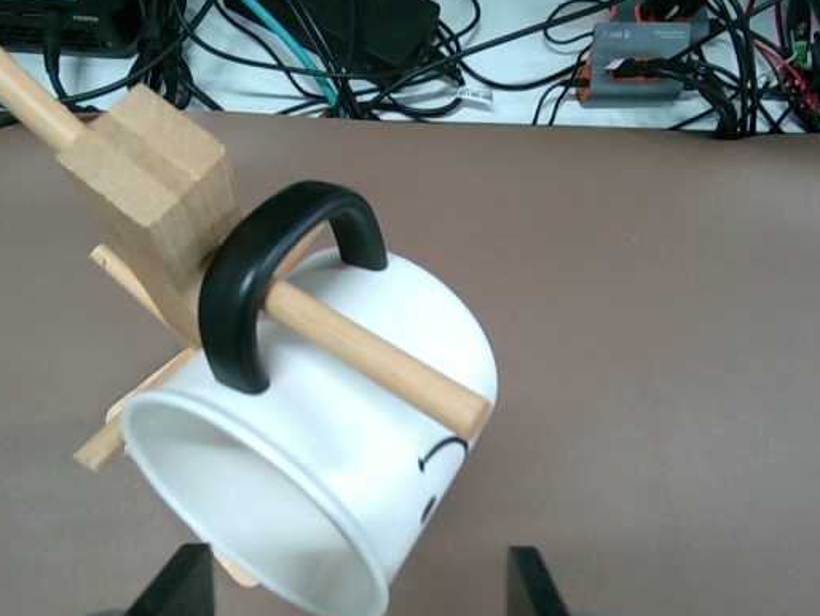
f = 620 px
Question: Scanning the photo from right to left, which object comes up first: the upright block located at (153, 189) or the cup located at (343, 420)?
Answer: The cup

Question: Putting the cup located at (343, 420) and the upright block located at (153, 189) in a lunchbox without changing their sideways order in the image, on which side does the cup located at (343, 420) end up: right or left?
Answer: Right

Question: Turn the image upside down: which of the upright block located at (153, 189) or the cup located at (343, 420) would now appear higher?
Answer: The cup

